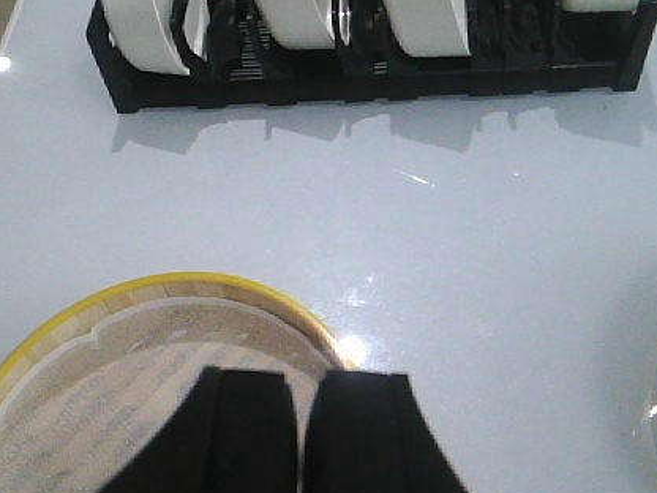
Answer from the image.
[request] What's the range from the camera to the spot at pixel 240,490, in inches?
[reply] 3.4 in
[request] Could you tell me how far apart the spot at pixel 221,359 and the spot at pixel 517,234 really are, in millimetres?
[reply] 214 mm
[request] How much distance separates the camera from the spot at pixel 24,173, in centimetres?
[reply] 59.7 cm
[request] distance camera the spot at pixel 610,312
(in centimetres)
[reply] 48.2 cm
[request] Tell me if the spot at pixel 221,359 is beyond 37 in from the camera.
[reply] no
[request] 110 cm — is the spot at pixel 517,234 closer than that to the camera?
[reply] yes
